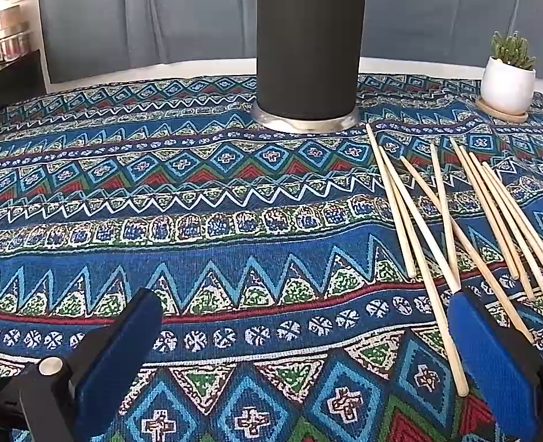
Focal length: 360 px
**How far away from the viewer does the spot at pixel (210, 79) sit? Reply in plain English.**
46.2 centimetres.

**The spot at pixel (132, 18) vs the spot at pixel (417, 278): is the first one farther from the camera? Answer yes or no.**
Yes.

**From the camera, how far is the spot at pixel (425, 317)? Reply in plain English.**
Depth: 16.1 centimetres.

